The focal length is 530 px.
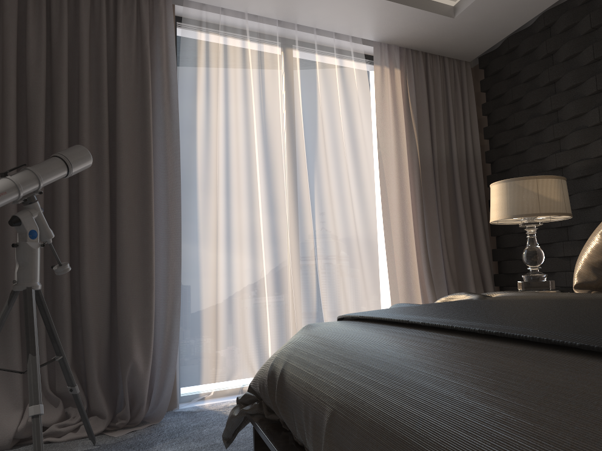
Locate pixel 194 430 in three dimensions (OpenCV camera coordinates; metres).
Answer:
(-0.53, 1.02, 2.75)

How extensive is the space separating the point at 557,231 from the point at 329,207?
5.13ft

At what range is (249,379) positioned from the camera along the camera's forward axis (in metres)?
3.40

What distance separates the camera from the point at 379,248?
3.87 meters

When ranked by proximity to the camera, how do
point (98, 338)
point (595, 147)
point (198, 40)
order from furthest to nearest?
point (198, 40), point (595, 147), point (98, 338)

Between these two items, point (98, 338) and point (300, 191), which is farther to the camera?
point (300, 191)

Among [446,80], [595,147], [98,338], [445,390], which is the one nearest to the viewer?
[445,390]

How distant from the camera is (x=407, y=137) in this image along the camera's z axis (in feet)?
13.3

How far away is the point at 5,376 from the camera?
9.05ft

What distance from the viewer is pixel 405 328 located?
1.37 meters

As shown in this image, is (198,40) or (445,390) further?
(198,40)

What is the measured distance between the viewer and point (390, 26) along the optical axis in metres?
3.77

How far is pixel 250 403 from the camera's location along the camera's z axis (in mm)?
1985

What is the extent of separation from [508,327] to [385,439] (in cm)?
33

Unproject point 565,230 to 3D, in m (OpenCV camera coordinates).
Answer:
(1.76, 0.04, 3.40)

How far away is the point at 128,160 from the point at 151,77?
578mm

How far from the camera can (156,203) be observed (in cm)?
322

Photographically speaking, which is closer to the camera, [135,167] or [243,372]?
[135,167]

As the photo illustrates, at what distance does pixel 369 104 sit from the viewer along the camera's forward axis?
3.98m

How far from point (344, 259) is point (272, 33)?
1.64 meters

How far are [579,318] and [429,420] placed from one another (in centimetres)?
41

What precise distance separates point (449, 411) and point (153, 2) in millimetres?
3264

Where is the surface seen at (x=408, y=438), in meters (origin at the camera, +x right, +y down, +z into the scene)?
(0.17, 0.35, 0.85)
